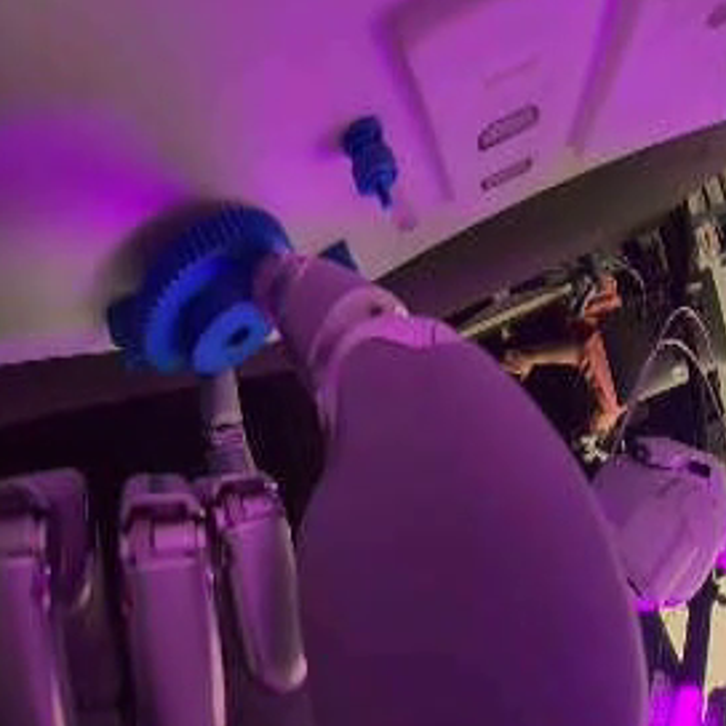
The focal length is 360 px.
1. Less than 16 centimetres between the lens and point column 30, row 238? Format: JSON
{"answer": true}
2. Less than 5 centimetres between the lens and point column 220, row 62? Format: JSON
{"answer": false}
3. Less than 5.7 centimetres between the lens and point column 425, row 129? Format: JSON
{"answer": false}
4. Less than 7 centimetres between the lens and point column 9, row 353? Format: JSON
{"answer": false}
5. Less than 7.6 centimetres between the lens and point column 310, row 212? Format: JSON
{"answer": false}
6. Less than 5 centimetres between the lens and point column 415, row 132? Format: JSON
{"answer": false}
